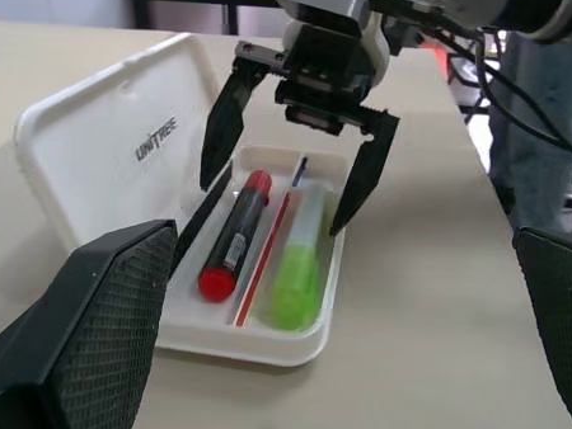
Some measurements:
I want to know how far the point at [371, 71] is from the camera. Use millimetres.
I'd say 265 mm.
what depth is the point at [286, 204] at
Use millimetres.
Roughly 310 mm.
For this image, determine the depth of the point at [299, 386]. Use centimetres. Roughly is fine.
That's 19 cm.
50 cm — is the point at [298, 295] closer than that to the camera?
Yes
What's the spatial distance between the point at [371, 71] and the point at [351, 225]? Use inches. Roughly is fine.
Close to 4 in.
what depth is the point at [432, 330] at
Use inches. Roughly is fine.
Roughly 9 in.
